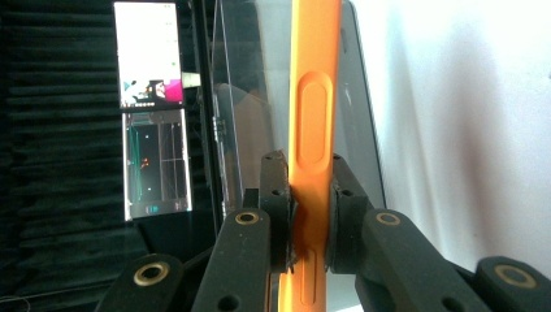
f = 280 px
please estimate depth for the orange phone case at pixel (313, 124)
0.08 m

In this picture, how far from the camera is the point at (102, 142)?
2.09 m

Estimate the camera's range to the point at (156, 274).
0.06 m

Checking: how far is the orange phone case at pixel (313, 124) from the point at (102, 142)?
2.39 m

